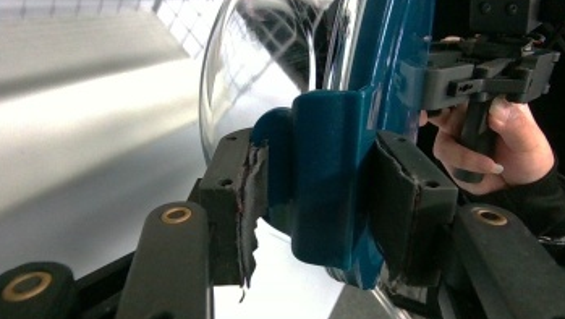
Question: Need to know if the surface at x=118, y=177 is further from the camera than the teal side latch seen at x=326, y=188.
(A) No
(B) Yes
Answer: B

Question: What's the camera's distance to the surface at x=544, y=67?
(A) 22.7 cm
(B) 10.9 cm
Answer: A

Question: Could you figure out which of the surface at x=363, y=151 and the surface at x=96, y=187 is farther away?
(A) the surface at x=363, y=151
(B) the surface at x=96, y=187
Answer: B

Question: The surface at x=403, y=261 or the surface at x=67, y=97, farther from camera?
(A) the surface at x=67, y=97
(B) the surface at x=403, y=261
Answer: A

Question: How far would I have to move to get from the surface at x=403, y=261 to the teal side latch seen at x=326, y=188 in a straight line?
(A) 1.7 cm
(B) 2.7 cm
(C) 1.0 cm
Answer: B

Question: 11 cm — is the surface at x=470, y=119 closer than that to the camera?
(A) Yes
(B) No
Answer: B

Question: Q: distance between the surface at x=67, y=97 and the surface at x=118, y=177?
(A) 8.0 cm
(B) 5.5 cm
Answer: A

